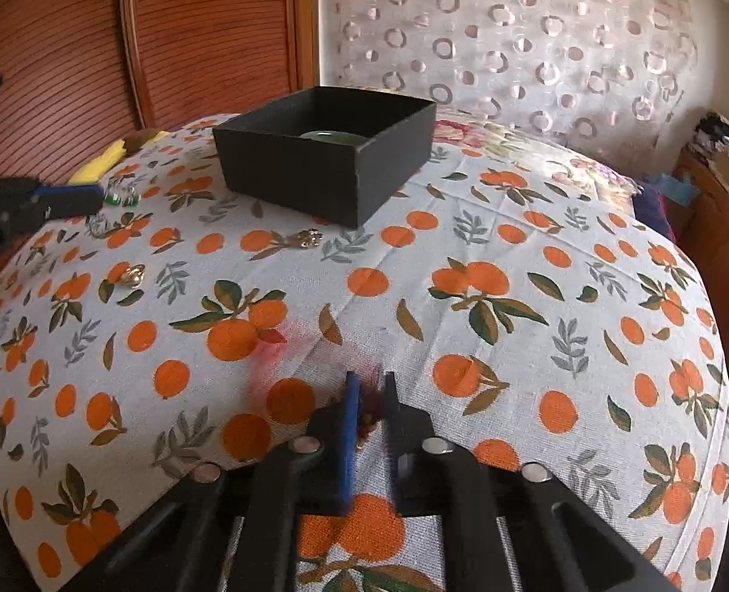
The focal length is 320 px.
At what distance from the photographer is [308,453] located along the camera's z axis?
7.3cm

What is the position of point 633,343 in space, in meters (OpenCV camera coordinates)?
(0.160, 0.027, 0.140)

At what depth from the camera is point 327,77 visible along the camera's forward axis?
194.9 cm

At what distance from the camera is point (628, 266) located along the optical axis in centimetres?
18.4

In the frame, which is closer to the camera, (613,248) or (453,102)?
(613,248)

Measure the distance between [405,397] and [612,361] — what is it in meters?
0.119

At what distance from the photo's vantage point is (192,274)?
0.175 metres

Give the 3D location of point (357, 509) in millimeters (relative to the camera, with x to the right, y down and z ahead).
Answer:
(-3, 77, 97)

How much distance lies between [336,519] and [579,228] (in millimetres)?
254

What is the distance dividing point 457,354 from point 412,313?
1.16 inches

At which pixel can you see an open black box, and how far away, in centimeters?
(330, 151), 16.1 centimeters

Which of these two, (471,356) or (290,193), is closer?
(471,356)

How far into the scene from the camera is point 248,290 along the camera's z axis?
166 millimetres

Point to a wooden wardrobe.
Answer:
(112, 31)

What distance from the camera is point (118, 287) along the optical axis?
168 mm

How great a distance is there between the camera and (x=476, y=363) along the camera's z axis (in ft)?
0.449

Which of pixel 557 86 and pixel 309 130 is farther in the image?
pixel 557 86

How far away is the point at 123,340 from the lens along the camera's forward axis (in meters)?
0.142

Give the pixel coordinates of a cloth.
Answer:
(207, 287)

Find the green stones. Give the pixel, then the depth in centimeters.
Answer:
[120, 196], 25.3 centimeters

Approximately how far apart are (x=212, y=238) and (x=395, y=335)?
13.9cm
